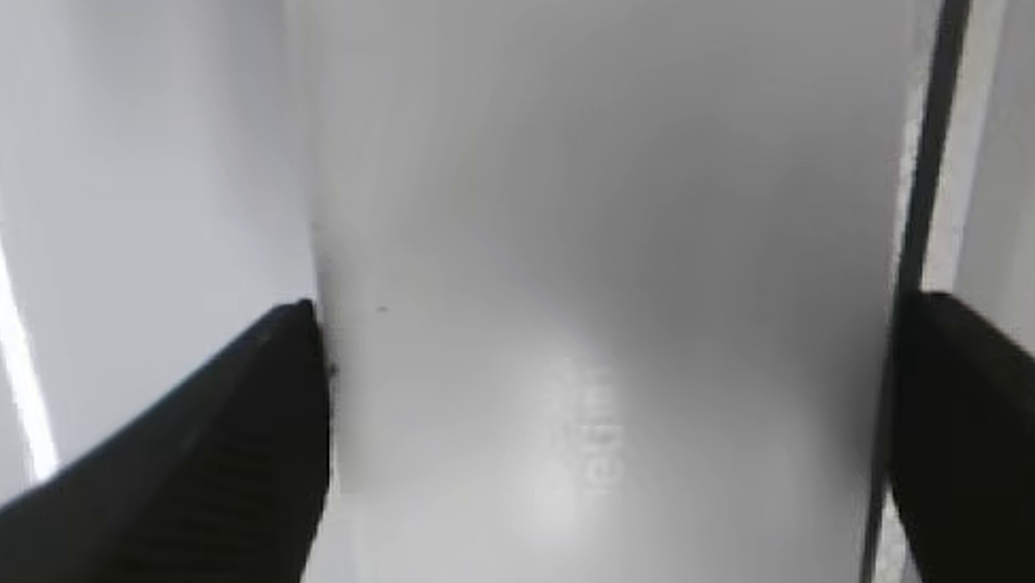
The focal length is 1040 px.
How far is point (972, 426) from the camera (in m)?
0.097
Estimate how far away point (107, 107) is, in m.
0.141
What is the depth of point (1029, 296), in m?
0.157
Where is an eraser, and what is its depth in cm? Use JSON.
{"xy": [602, 211], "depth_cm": 10.6}
